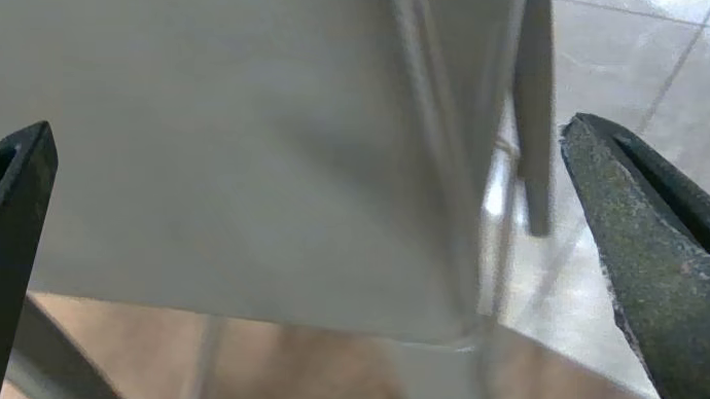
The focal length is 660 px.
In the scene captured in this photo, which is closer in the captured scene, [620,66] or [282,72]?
[282,72]

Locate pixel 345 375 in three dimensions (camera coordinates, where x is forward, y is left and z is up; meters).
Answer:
(0.846, 0.016, -0.219)

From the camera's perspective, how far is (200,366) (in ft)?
2.908

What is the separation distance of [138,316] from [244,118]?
85.4cm

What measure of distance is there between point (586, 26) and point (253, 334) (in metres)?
0.740

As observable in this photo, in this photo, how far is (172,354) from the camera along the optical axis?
91.2cm

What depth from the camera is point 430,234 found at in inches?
8.64

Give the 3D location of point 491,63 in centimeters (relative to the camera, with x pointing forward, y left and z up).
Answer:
(33.9, -6.6, 6.8)

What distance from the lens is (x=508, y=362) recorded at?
0.821 metres

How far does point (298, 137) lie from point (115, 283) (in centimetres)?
16.4

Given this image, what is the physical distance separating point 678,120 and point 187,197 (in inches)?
36.48

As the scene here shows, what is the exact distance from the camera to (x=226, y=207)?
22.0 cm

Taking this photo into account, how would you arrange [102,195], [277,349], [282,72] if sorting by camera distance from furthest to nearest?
[277,349] → [102,195] → [282,72]

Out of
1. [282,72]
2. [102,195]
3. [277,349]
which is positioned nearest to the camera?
[282,72]

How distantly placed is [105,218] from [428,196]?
0.125 meters

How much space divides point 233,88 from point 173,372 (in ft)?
2.633

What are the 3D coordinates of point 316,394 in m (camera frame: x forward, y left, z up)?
(0.838, 0.052, -0.241)

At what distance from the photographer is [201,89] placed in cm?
17.1

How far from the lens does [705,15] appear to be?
3.630ft

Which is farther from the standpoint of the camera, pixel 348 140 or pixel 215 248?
pixel 215 248

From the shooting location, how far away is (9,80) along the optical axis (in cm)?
17.9

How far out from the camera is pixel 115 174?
0.216 meters

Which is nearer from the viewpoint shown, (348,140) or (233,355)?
(348,140)
